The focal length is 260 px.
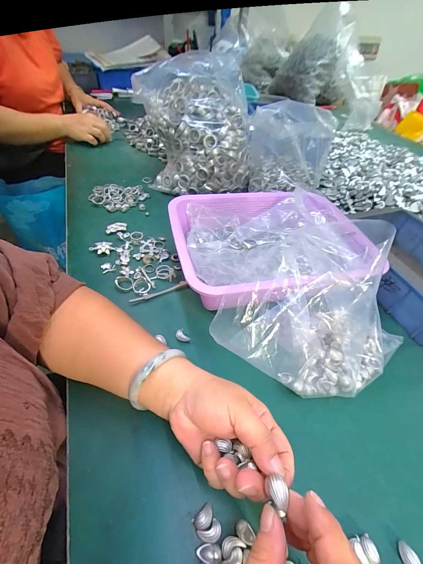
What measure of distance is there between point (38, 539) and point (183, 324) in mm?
235

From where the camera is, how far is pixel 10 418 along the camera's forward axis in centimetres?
17.7

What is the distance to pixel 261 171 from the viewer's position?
54.2cm

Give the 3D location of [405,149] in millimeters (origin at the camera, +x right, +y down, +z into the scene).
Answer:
(659, -450, 883)

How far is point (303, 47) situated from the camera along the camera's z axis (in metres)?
1.09

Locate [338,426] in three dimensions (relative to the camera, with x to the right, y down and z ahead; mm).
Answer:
(145, 164, 296)

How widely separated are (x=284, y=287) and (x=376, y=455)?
0.675ft

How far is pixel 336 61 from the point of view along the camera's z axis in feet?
3.71

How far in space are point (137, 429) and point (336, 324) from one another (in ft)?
0.90

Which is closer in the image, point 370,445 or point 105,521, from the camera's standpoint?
point 105,521

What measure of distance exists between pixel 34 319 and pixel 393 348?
432mm

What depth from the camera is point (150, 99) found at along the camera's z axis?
47.0 cm

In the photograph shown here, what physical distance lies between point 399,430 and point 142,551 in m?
0.29

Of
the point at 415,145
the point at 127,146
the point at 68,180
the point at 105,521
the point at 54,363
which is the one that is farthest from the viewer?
the point at 415,145

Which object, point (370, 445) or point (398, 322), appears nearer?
point (370, 445)

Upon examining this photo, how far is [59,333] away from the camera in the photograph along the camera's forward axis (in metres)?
0.26

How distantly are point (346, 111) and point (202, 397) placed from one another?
1380mm

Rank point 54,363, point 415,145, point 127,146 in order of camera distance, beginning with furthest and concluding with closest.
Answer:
point 415,145, point 127,146, point 54,363

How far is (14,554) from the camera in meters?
0.15

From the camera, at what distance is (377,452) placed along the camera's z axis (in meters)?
0.28

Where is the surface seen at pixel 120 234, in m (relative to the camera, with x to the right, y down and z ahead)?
(-0.165, -0.086, 0.467)

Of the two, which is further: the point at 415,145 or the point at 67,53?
the point at 67,53

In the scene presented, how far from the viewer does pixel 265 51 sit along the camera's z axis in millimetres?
1327
